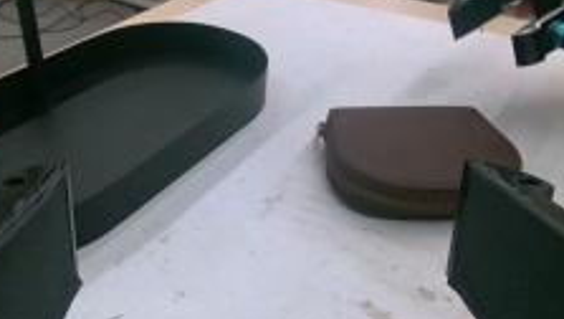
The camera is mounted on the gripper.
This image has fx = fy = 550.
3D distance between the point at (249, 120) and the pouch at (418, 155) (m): 0.130
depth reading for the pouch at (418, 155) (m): 0.329
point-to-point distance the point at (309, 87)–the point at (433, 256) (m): 0.204
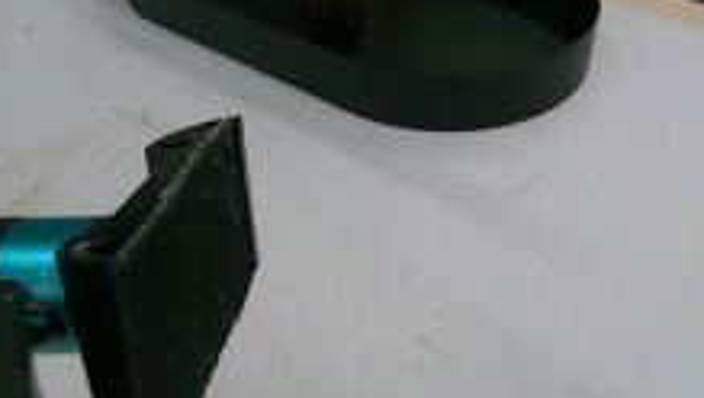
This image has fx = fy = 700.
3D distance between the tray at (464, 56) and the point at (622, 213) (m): 0.131
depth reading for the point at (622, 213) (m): 0.263
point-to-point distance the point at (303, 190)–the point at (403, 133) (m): 0.056
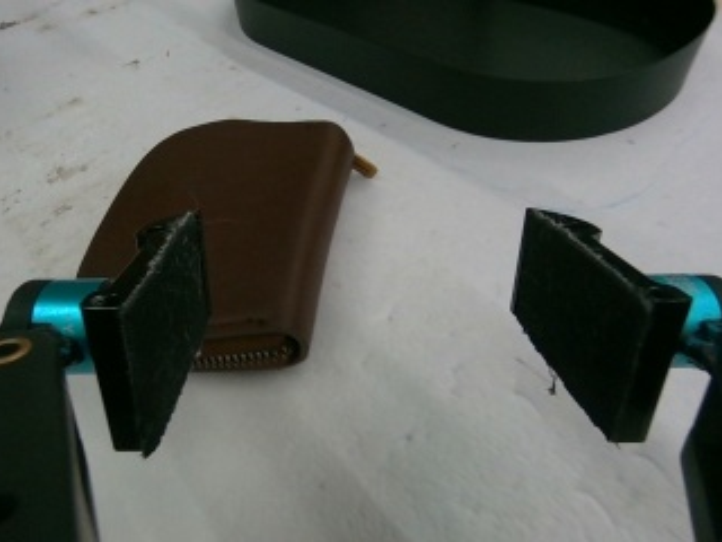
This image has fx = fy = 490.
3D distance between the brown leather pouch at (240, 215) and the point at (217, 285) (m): 0.030
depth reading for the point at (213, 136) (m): 0.196
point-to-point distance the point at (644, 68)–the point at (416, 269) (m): 0.126
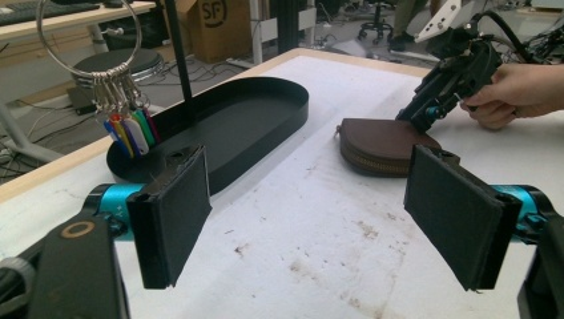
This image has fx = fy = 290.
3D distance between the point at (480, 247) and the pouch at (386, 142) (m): 0.265
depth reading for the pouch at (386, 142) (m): 0.323
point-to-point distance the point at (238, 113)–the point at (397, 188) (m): 0.259
